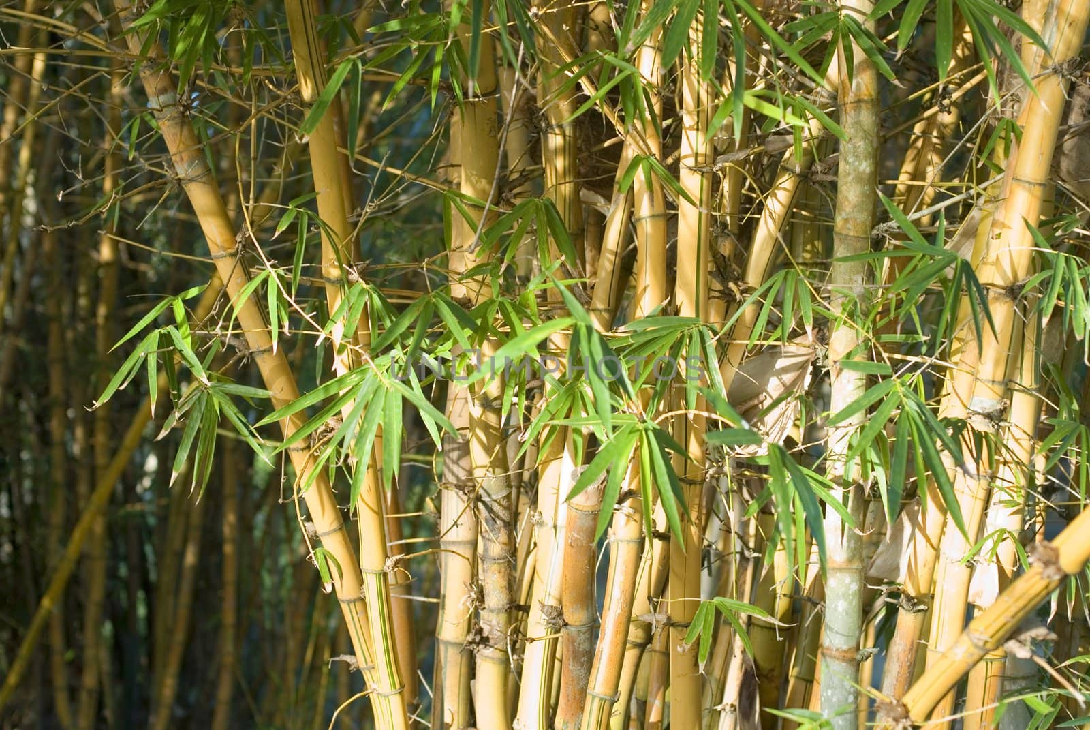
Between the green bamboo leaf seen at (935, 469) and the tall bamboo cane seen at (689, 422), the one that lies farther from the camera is the tall bamboo cane.
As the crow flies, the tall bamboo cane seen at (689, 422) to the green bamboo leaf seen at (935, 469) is 0.7 m.
